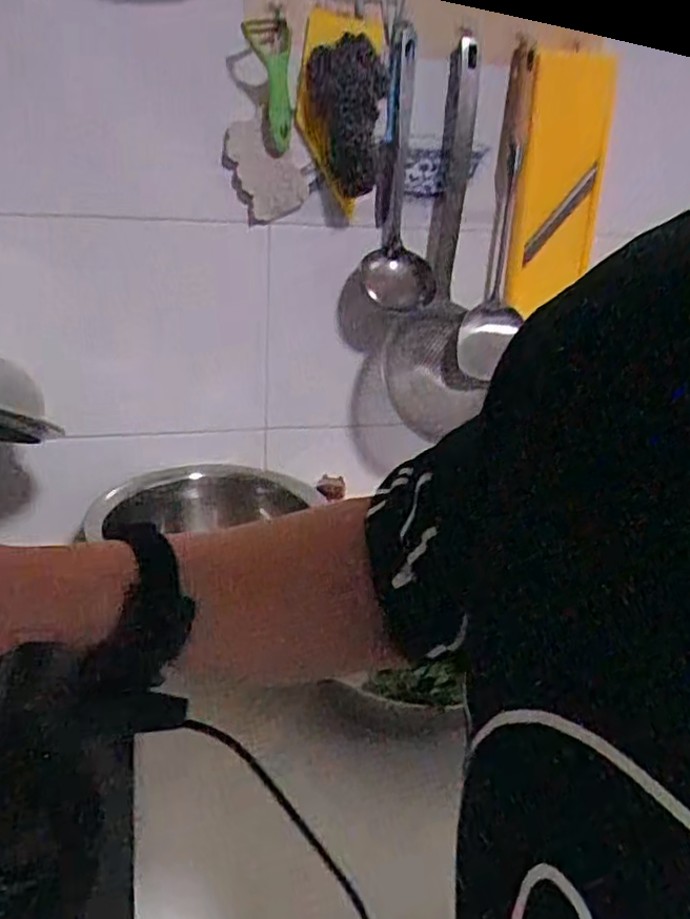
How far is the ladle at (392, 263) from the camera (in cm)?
83.8
